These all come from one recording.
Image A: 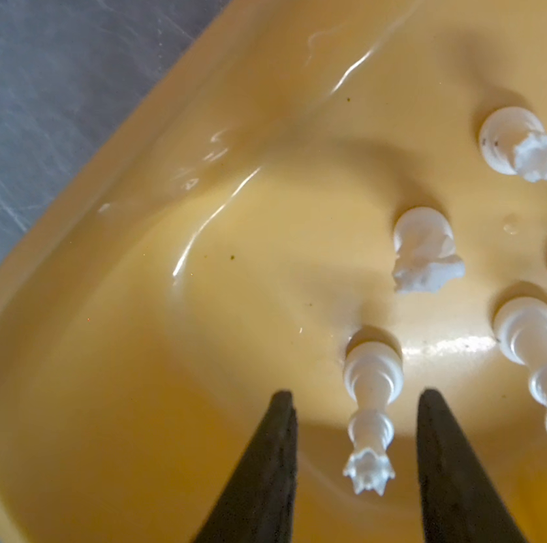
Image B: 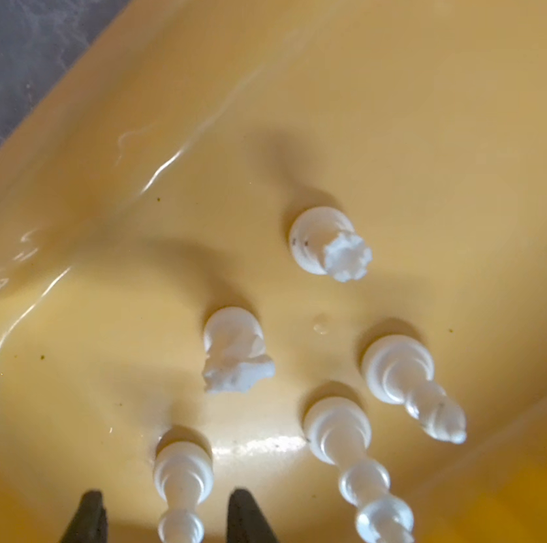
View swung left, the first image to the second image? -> no
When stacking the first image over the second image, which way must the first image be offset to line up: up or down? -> down
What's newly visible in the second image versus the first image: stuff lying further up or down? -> up
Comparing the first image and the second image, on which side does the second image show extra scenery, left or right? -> right
